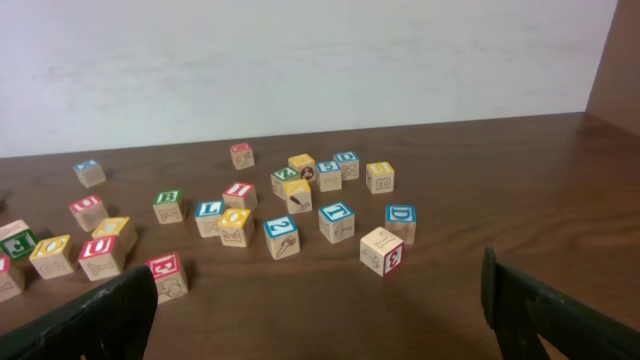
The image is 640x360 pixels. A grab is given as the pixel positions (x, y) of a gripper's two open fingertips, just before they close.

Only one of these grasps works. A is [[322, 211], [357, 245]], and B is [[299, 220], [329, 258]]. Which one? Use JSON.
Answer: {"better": "A", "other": "misses"}

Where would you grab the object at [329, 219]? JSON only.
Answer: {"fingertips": [[315, 235], [357, 220]]}

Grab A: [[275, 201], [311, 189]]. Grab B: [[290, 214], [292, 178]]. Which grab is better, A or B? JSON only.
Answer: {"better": "A", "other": "blocked"}

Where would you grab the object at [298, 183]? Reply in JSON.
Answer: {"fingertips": [[270, 209], [313, 183]]}

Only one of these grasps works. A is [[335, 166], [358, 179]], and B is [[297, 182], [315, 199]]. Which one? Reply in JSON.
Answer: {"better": "A", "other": "misses"}

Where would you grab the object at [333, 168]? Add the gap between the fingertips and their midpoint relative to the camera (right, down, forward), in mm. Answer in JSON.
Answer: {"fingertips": [[313, 189], [360, 166]], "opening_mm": 89, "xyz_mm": [29, -2, 457]}

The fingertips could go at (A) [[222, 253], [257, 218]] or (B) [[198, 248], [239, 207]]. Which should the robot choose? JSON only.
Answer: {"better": "A", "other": "blocked"}

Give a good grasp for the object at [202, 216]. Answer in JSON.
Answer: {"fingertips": [[192, 232], [263, 227]]}

